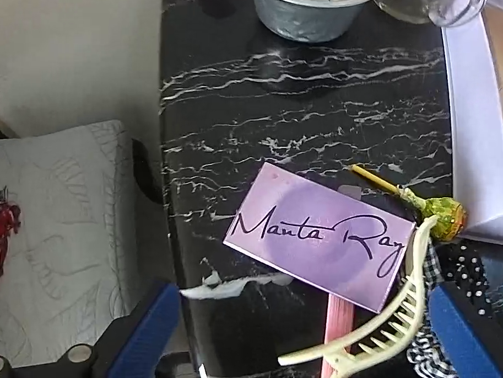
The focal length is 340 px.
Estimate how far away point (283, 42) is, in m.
0.241
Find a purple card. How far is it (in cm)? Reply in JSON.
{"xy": [344, 246], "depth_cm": 16.6}
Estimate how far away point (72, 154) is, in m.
0.479
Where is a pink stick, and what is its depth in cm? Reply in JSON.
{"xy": [341, 311], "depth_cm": 17.0}
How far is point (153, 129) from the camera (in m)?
0.686
